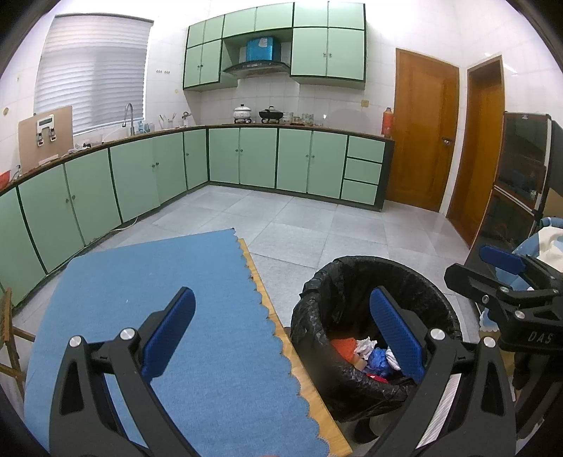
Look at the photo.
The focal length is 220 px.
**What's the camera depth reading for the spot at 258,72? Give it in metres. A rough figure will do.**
2.2 m.

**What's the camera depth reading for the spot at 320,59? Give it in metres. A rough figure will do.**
1.7 m.

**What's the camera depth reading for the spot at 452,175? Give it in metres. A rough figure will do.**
2.1 m.

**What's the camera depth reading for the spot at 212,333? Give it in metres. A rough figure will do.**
0.3 m.

